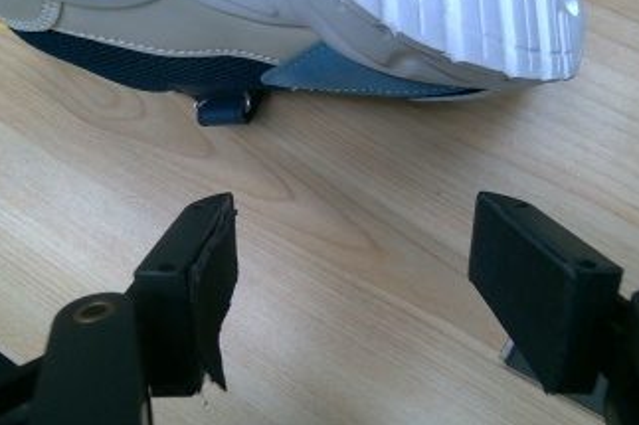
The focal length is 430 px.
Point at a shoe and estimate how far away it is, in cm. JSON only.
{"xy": [220, 28], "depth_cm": 12.1}
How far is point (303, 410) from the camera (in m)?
0.164
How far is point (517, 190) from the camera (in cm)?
16.6
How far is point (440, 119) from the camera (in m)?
0.173
